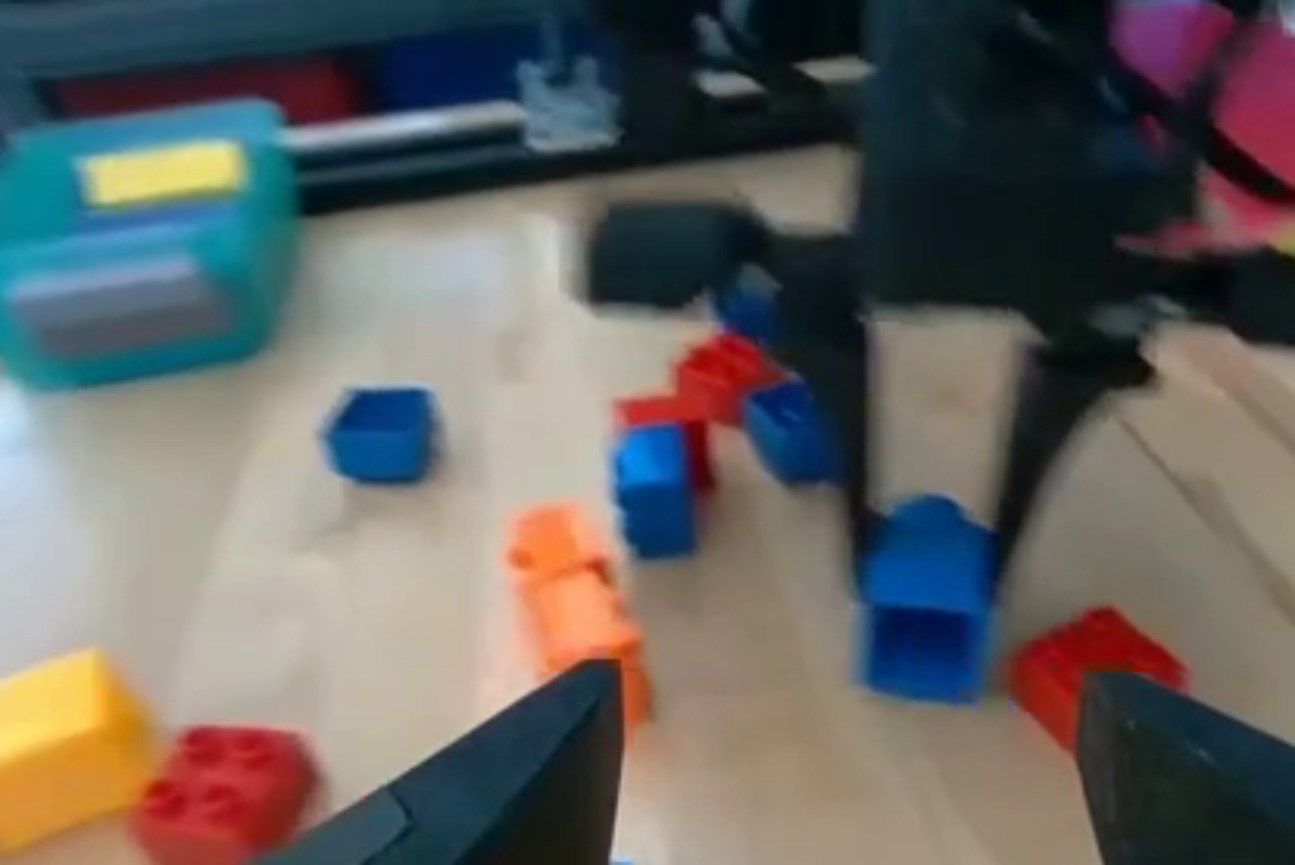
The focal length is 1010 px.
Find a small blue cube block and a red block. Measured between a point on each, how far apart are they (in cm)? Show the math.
Small blue cube block: at (379, 429), depth ≈ 37.7 cm
Red block: at (219, 810), depth ≈ 23.9 cm
Difference in the image plane ≈ 10.7 cm
Depth difference = 37.7 - 23.9 = 13.8 cm
Distance = √(difference in the image plane² + depth difference²) = √(10.7² + 13.8²) = 17.5 cm
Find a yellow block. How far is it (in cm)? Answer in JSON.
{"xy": [32, 763], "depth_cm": 24.9}
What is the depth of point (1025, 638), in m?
0.295
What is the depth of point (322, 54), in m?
1.988
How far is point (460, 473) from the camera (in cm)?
38.0
